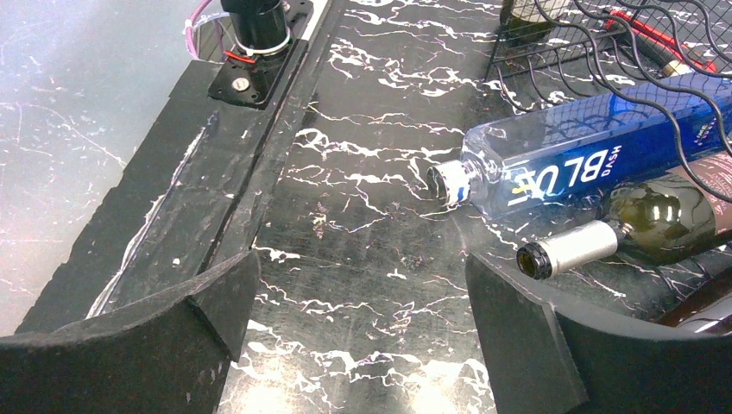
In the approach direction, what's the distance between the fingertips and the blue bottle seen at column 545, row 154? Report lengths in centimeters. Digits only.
13.1

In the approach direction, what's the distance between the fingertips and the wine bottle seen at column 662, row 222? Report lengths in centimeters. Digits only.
8.8

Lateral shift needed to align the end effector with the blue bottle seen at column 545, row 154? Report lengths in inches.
right: 5.5

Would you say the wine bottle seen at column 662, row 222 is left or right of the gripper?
right

